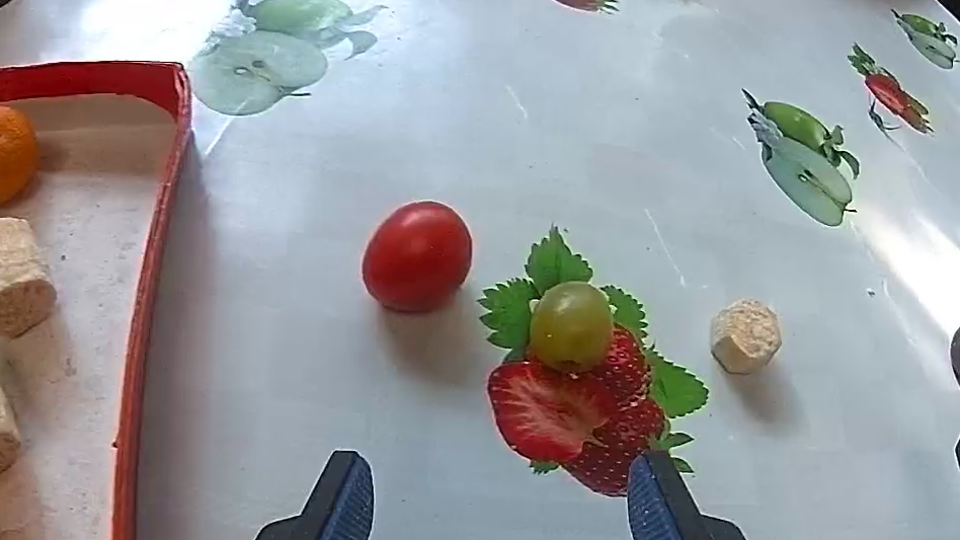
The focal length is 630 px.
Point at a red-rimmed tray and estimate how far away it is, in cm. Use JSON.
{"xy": [82, 359], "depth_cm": 15.8}
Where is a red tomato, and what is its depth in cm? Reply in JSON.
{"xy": [419, 254], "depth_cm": 17.7}
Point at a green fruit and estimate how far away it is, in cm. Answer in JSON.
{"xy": [571, 322], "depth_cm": 18.2}
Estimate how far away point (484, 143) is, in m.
0.241
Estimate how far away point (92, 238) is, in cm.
17.8
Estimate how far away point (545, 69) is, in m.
0.276
